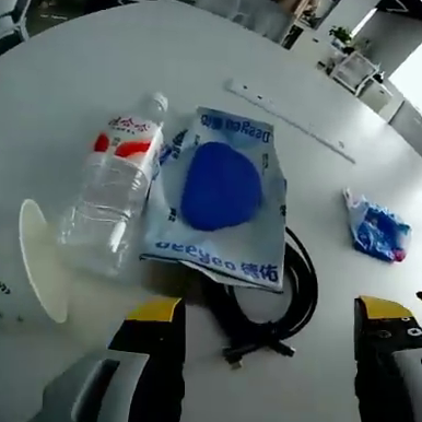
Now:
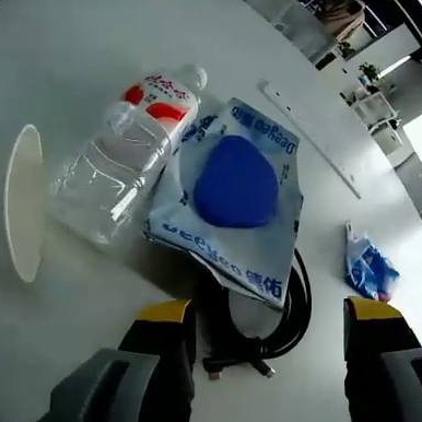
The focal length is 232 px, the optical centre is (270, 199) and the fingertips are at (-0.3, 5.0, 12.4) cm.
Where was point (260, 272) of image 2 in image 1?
[255, 262]
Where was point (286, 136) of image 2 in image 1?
[259, 126]
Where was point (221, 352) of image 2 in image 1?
[238, 341]
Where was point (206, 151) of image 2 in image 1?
[185, 165]
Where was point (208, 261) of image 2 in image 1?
[201, 265]
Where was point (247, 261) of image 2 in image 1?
[241, 255]
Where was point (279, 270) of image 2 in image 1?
[273, 255]
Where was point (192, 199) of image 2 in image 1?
[181, 213]
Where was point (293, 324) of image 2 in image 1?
[303, 299]
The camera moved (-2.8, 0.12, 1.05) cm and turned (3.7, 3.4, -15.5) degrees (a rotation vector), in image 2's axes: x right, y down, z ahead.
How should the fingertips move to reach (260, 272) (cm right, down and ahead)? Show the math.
In image 1: (255, 262)
Lens distortion: small
Without the rotation = (255, 262) rotated by (-3.7, -3.4, 15.5) degrees = (222, 270)
Shift in x = 222 - 260 = -38 px
Pixels from centre = 222 - 270 = -48 px
Depth = (focal length · move right - pixels from centre · move ahead) / shift = (232 · (-2.8) - (-48) · 1.05) / (-38) = (-649.6 - (-50.4)) / (-38) = -599.2 / (-38) = 15.8 cm
Right of the camera = (x - centre x) · depth / focal length = (260 - 270) · 15.8 / 232 = -0.7 cm
Down from the camera = (y - centre y) · depth / focal length = (272 - 199) · 15.8 / 232 = 5.0 cm
Offset = (right, down, depth) - fingertips = (-0.7, 5.0, 15.8) - (-0.3, 5.0, 12.4) = (-0.4, 0.0, 3.4) cm
Between the fingers? no
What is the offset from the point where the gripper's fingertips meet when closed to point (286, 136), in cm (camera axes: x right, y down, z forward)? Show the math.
In image 1: (259, 126)
Lens distortion: small
Without the rotation = (259, 126) rotated by (-3.7, -3.4, 15.5) degrees = (263, 140)
Shift in x = 263 - 286 = -23 px
Pixels from centre = 263 - 270 = -7 px
Depth = (focal length · move right - pixels from centre · move ahead) / shift = (232 · (-2.8) - (-7) · 1.05) / (-23) = (-649.6 - (-7.35)) / (-23) = -642.25 / (-23) = 27.9 cm
Right of the camera ≈ 2.0 cm
Down from the camera ≈ -7.9 cm
Offset = (right, down, depth) - fingertips = (2.0, -7.9, 27.9) - (-0.3, 5.0, 12.4) = (2.3, -12.9, 15.5) cm
Between the fingers? no
